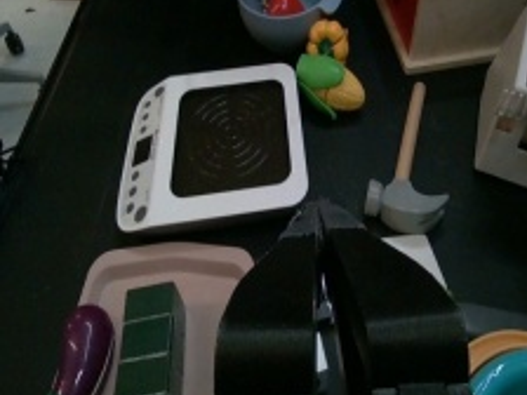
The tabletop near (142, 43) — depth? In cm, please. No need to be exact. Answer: 50 centimeters.
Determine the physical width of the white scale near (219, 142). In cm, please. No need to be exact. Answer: 18 centimeters.
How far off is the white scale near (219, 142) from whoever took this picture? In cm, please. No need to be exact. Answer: 37 centimeters.
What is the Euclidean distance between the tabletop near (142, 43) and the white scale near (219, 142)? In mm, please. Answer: 221 millimeters.
